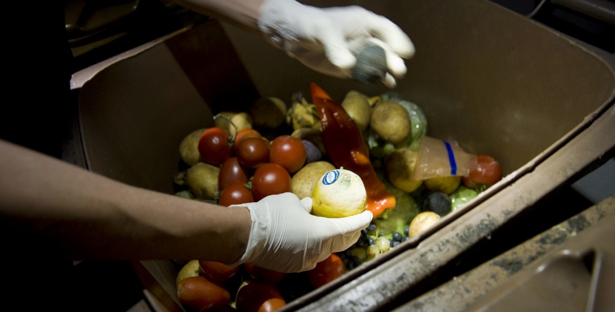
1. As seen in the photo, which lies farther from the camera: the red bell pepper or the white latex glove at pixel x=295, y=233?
red bell pepper
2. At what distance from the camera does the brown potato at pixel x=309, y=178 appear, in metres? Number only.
0.642
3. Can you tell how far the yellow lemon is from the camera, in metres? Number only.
0.559
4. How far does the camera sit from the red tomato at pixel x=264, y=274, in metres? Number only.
0.550
